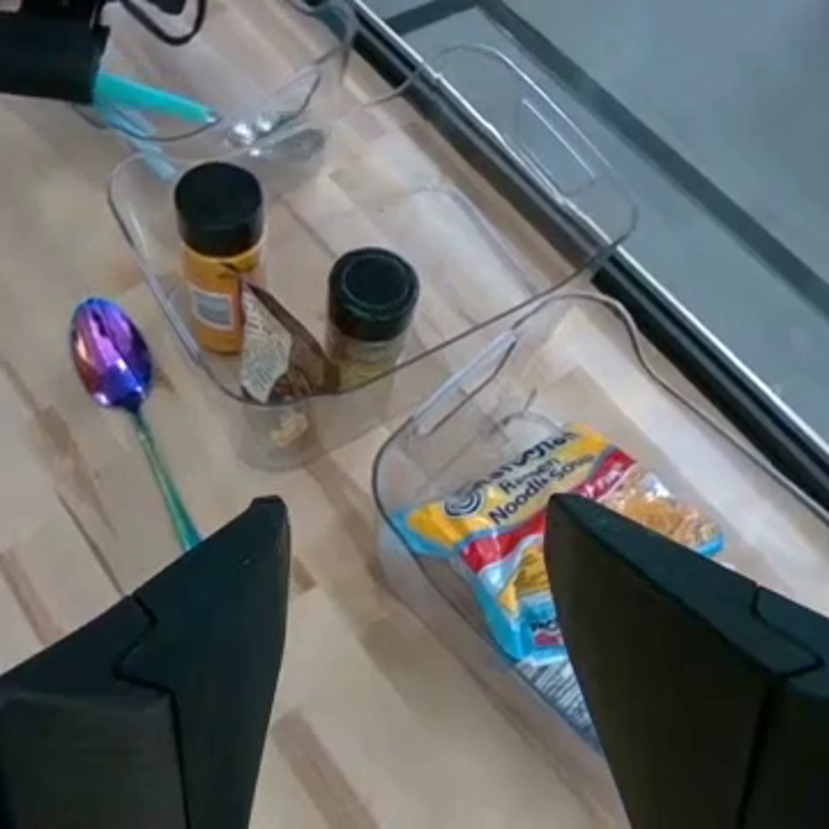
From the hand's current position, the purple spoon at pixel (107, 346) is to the left.
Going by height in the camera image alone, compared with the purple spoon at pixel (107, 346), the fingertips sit lower.
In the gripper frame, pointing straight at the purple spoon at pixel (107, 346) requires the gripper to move down.
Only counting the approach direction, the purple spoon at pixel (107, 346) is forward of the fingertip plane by 0.31 m.
